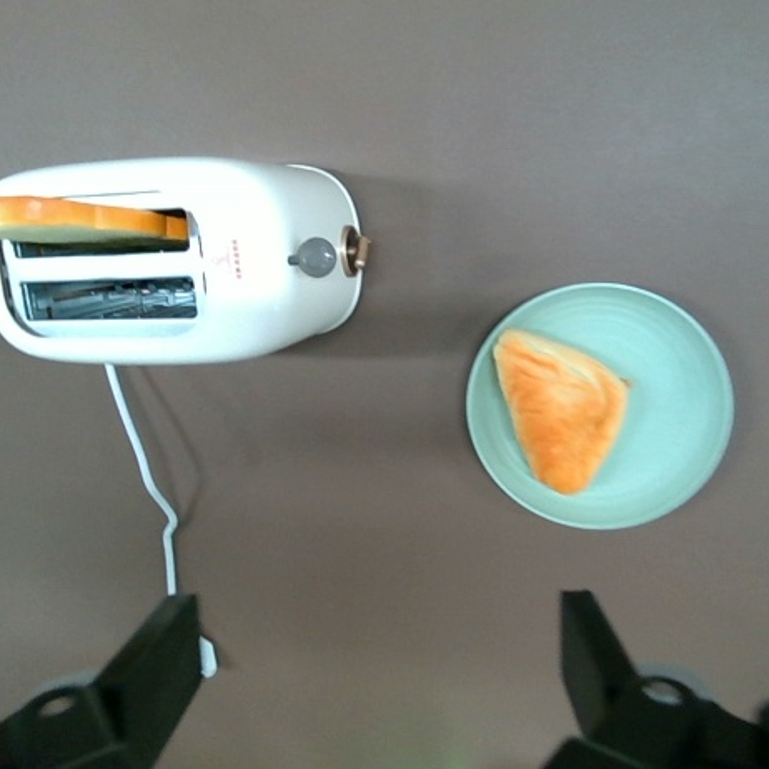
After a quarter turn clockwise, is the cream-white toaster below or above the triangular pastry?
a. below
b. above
b.

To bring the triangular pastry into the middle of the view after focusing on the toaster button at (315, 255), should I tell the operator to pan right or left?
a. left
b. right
b.

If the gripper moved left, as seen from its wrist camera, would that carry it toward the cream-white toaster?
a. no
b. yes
b.

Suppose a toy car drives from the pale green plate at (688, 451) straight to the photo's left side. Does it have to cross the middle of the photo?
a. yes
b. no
a.

